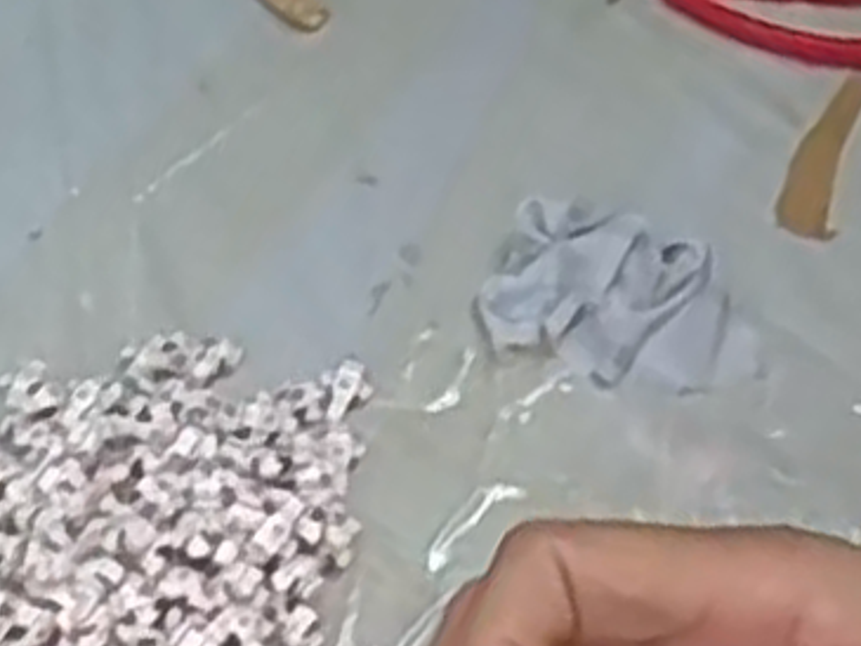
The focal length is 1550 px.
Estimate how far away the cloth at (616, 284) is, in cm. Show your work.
Opposite edges: (484, 280), (759, 367)
Actual span ≈ 7.3 cm
Span in the image = sqrt((759 - 484)^2 + (367 - 280)^2) = 288 px
Distance from the camera = focal length * actual span / span in the image = 1550 * 7.3 / 288 = 39.3 cm
